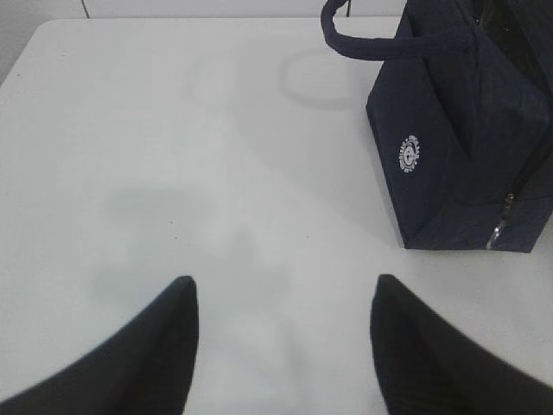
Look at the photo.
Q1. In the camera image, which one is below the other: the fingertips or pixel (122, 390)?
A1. In the camera image, pixel (122, 390) is below the fingertips.

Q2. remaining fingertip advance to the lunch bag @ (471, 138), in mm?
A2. 207 mm along the approach axis.

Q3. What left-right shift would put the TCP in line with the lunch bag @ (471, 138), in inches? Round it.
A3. Maybe 5 in right.

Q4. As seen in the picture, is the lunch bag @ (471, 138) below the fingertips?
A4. No.

